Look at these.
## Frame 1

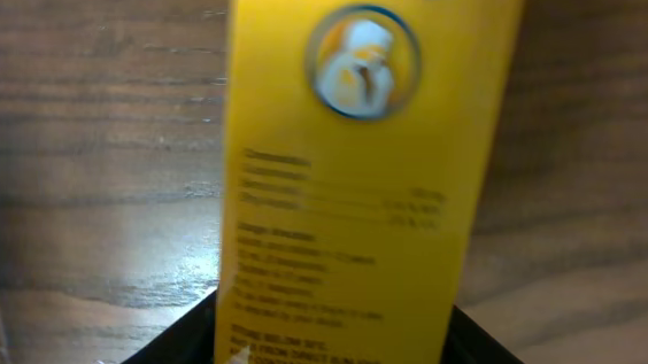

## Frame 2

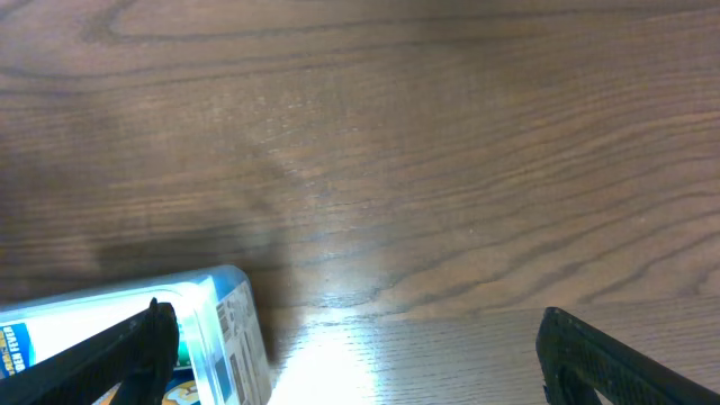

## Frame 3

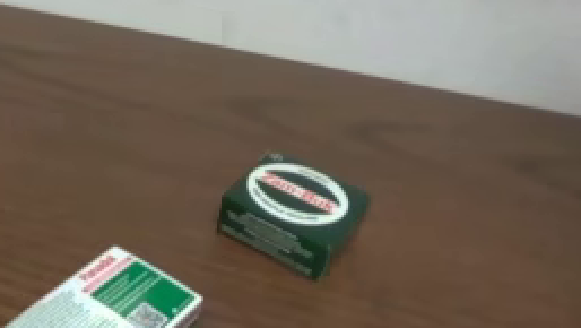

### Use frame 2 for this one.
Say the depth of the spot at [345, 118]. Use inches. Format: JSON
{"estimate_in": 10.3}

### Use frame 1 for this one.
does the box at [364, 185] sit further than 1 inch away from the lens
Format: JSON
{"estimate": true}

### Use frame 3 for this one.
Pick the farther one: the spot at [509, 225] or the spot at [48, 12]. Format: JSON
{"estimate": "spot at [48, 12]"}

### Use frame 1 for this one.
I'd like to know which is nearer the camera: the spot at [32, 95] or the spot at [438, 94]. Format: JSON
{"estimate": "spot at [438, 94]"}

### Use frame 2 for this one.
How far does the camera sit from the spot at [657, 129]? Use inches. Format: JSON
{"estimate_in": 9.5}

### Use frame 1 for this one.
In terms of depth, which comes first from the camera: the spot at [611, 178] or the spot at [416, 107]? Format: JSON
{"estimate": "spot at [416, 107]"}

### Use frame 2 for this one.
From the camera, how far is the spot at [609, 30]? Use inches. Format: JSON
{"estimate_in": 9.5}

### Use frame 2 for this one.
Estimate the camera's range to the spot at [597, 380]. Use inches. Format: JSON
{"estimate_in": 2.9}

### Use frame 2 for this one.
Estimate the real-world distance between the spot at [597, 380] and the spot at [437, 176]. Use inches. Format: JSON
{"estimate_in": 7.6}

